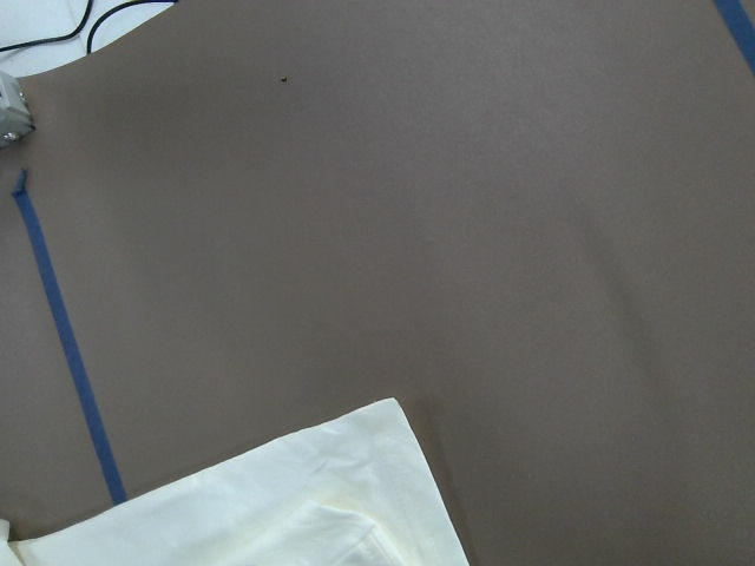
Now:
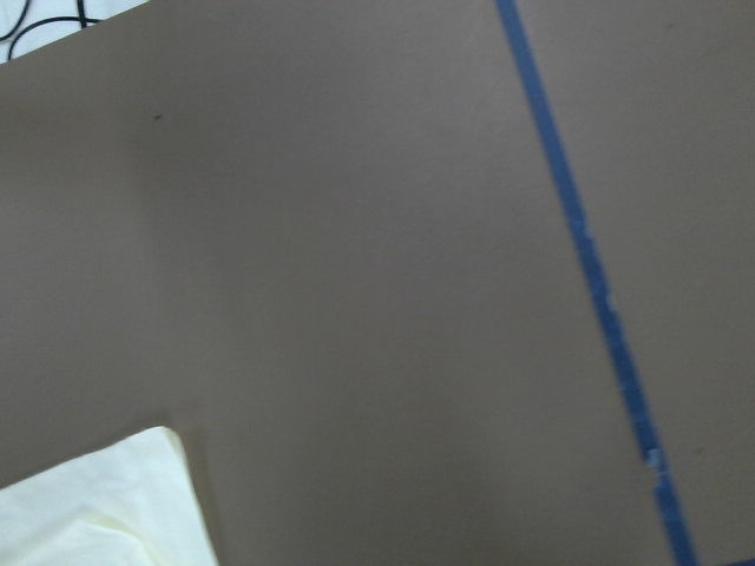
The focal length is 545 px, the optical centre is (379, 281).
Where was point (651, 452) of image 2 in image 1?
out of view
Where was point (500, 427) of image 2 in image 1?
[738, 362]
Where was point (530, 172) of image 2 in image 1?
[730, 76]
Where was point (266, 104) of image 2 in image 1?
[406, 46]
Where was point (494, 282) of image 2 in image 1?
[706, 203]
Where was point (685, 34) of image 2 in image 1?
out of view
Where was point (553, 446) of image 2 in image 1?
out of view
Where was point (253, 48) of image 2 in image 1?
out of view
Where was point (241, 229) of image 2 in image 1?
[399, 186]
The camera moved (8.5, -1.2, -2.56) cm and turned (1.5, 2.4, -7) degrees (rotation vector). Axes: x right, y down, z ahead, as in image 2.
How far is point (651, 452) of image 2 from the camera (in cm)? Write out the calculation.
In image 1: out of view, so can't triangulate
Depth ≈ 26.5 cm
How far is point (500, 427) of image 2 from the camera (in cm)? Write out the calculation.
In image 1: (738, 362)
Lens distortion: small
Without the rotation = (738, 362) rotated by (-1.5, -2.4, 7) degrees = (695, 415)
Disparity in x = 695 - 500 = 195 px
Pixels from centre = 695 - 379 = 316 px
Depth = (focal length × move right - pixels from centre × move ahead) / disparity = (545 × 8.5 - 316 × (-2.56)) / 195 = (4632.5 - (-808.96)) / 195 = 5441.46 / 195 = 27.9 cm
